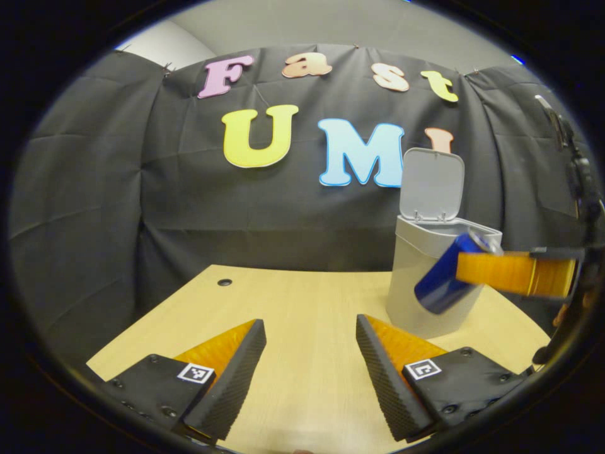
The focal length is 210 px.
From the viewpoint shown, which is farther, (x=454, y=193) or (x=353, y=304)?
(x=353, y=304)

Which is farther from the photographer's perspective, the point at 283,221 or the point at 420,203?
the point at 283,221

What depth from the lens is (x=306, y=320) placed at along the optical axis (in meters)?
0.500

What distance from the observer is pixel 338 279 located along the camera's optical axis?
0.752 metres

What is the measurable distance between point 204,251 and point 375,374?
917 mm

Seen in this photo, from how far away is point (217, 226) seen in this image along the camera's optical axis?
0.823 meters

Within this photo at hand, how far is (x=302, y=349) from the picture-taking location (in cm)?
38.4

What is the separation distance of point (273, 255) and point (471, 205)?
3.200 feet

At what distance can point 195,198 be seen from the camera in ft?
2.619

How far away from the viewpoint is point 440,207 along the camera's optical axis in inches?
18.11

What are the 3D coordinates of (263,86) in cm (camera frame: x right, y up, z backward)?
(-18.3, 74.4, -71.0)

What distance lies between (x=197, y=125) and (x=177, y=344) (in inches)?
38.41

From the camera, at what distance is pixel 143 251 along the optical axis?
81.1cm

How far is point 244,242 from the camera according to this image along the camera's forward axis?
83.2 cm

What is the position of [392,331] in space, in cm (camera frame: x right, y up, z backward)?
(5.9, -7.7, -10.6)

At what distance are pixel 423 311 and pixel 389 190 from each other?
563 millimetres

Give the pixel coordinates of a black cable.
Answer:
(582, 176)

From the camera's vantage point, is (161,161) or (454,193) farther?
(161,161)
